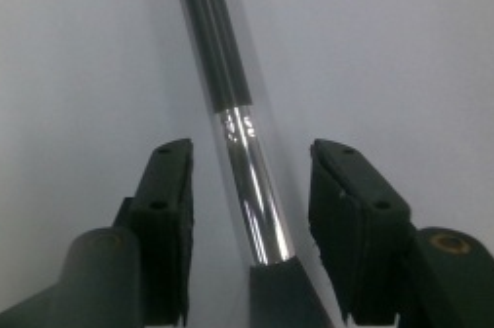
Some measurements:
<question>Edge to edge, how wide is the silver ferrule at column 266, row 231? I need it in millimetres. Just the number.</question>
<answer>10</answer>
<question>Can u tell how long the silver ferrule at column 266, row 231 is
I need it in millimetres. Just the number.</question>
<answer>46</answer>
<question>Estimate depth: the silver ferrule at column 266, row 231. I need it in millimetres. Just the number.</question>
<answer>122</answer>
